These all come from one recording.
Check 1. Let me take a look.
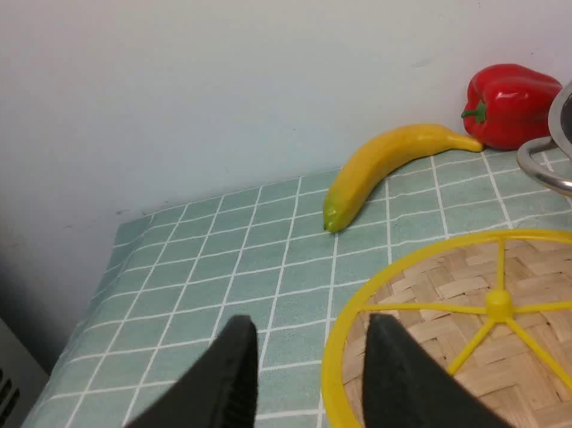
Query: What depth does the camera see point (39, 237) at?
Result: about 67.5 centimeters
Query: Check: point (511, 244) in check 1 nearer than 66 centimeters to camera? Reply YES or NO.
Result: YES
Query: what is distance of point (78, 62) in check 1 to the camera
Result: about 54.8 centimeters
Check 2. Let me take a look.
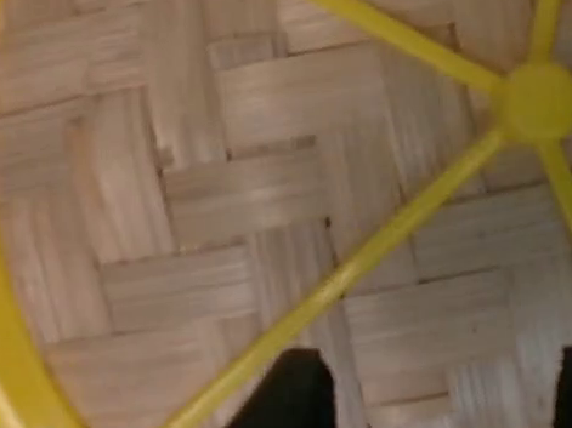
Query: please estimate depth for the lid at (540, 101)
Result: about 17.3 centimeters
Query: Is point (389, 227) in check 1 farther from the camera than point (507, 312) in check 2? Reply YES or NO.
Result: YES
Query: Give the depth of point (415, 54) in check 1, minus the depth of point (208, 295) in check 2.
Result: 31.4 centimeters
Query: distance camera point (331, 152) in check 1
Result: about 57.2 centimeters
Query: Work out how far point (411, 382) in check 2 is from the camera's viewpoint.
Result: about 19.4 centimeters
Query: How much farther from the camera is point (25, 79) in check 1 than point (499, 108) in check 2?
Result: 38.7 centimeters
